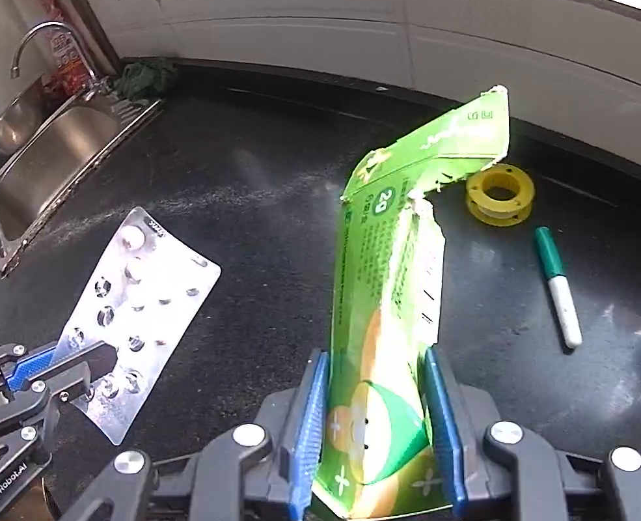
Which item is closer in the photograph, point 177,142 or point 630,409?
point 630,409

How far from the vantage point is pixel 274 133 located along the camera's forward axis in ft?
1.50

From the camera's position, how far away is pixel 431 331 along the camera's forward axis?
112 mm

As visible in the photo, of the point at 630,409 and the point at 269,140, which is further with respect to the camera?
the point at 269,140

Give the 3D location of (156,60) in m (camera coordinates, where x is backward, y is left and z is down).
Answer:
(-0.632, 0.318, -0.366)

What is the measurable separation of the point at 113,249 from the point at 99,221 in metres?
0.32

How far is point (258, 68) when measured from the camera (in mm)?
491

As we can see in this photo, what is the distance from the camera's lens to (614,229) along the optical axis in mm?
268

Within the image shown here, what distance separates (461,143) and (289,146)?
1.140 feet

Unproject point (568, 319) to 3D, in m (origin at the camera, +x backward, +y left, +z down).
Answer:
(-0.233, -0.168, 0.041)

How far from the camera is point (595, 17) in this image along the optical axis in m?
0.19

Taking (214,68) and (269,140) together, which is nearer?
(269,140)

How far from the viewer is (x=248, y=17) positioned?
43.0cm

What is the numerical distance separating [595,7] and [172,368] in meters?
0.43

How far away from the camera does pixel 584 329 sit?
0.23 meters

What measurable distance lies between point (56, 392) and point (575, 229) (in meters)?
0.37

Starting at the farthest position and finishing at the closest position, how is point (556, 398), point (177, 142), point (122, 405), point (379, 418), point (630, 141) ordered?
point (177, 142) > point (630, 141) > point (556, 398) > point (122, 405) > point (379, 418)

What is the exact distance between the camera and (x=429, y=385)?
100mm

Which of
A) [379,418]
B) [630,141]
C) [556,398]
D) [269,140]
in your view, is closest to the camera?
[379,418]

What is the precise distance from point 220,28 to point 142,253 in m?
0.43

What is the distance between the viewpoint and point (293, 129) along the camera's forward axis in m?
0.45

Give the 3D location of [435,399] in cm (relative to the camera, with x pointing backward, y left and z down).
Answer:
(-9.3, -2.8, 3.5)

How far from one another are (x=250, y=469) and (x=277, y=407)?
0.071ft
